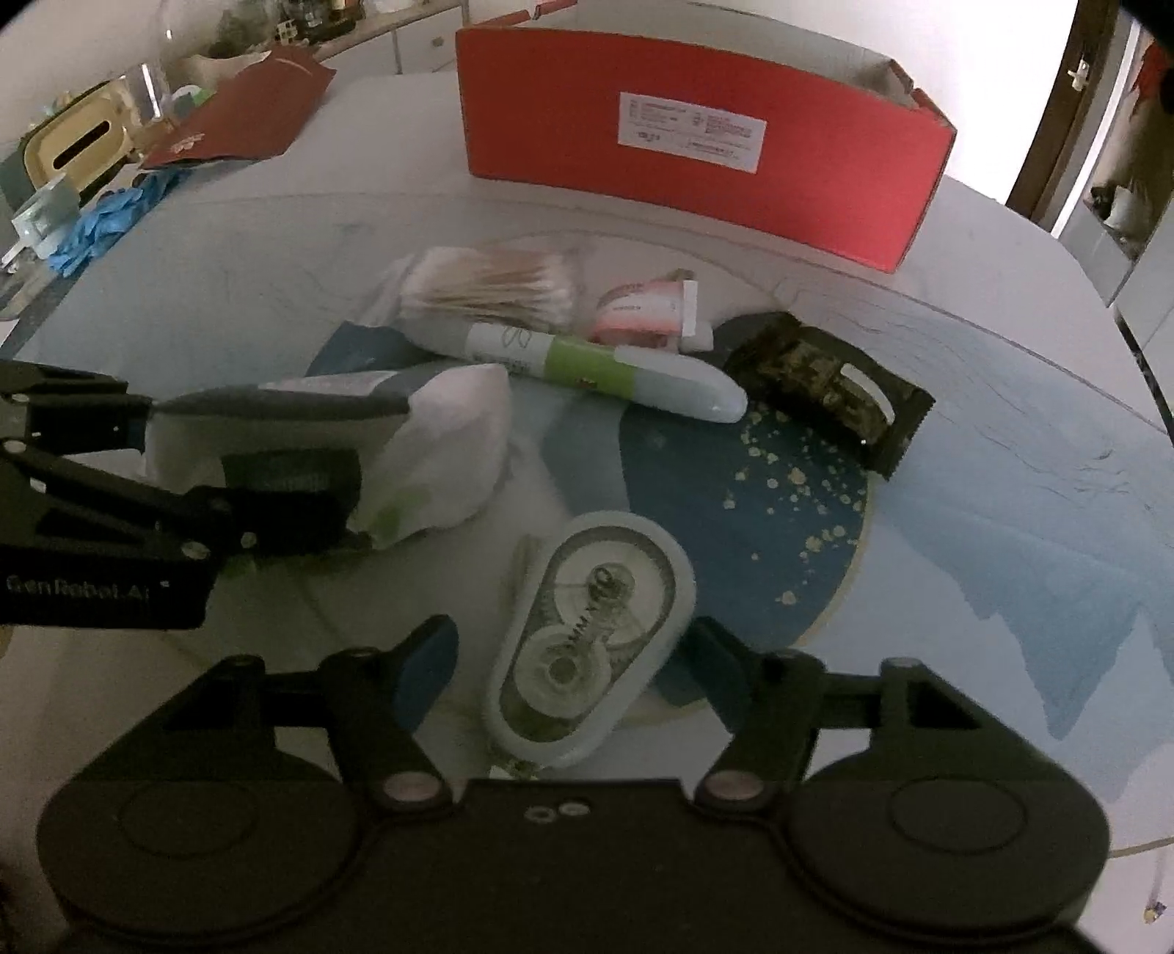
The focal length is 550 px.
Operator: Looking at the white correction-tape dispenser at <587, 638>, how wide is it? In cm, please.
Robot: 4.1
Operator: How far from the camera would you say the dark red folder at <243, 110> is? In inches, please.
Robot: 14.5
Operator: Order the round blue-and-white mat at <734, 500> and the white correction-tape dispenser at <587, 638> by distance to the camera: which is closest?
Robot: white correction-tape dispenser
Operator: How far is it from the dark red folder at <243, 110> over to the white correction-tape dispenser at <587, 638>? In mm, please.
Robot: 598
